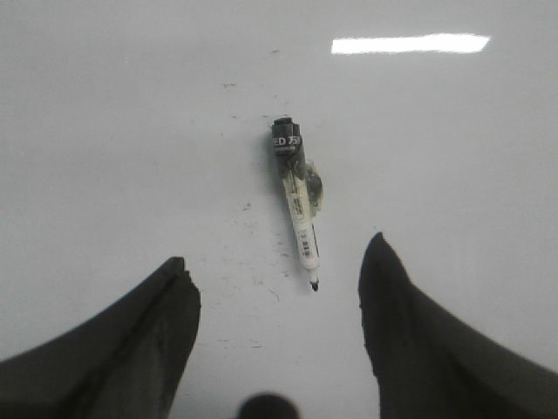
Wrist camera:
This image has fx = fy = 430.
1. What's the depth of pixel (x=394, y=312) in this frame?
9.7 cm.
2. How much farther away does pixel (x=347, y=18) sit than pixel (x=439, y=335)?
20.9 cm.
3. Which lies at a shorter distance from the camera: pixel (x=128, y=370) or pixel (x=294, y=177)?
Pixel (x=128, y=370).
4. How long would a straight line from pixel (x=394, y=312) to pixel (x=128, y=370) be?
5.6 cm.
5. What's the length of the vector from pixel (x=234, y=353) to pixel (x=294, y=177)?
17.8 cm.
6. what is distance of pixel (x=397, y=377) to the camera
9.3 cm.
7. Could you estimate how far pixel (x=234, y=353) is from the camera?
37.9 cm.
